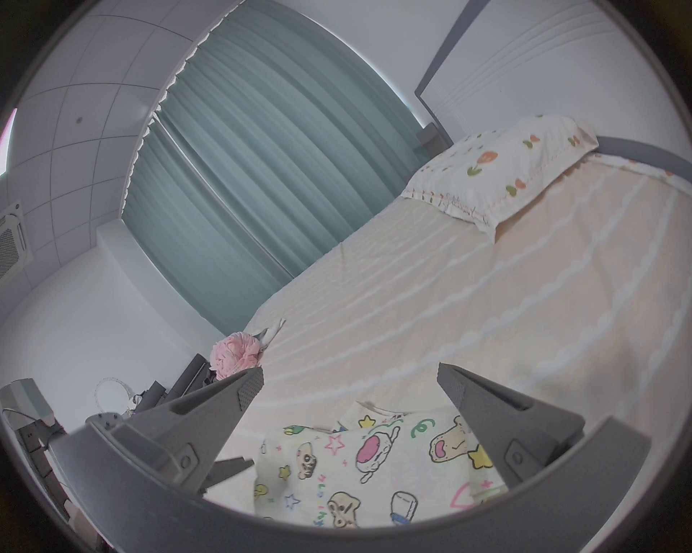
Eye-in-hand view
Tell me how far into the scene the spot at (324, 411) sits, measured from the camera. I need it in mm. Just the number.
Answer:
259
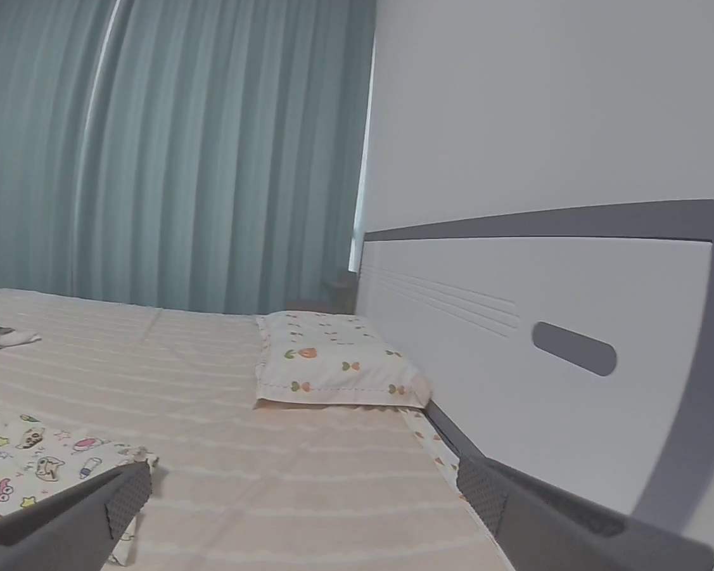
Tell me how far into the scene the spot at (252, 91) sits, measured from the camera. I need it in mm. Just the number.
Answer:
1659
